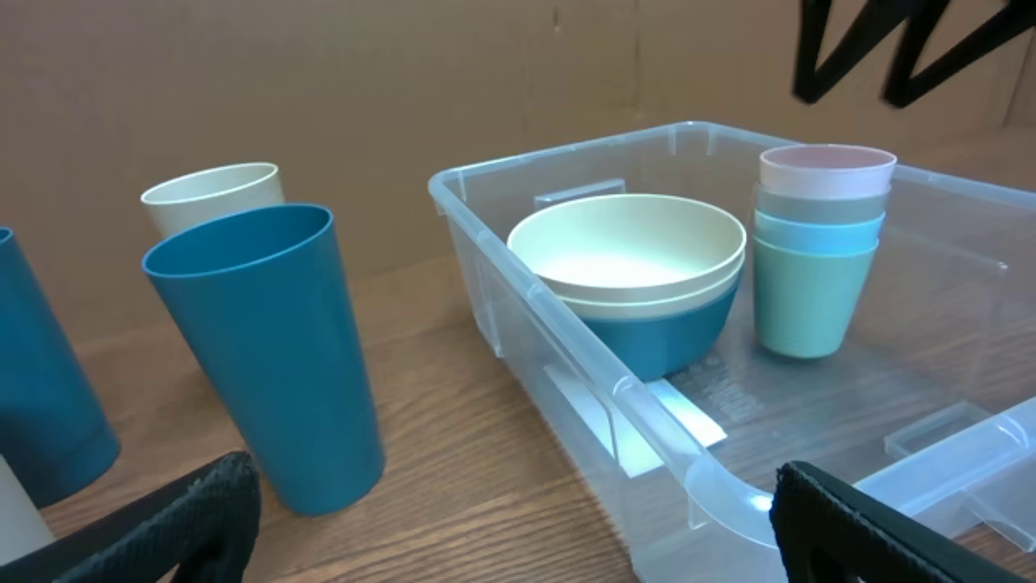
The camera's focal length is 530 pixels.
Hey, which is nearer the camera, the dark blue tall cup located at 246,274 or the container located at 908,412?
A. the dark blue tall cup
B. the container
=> A
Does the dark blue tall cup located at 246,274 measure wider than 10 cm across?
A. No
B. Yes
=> A
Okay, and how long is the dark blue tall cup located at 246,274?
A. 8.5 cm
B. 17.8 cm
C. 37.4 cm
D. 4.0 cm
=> B
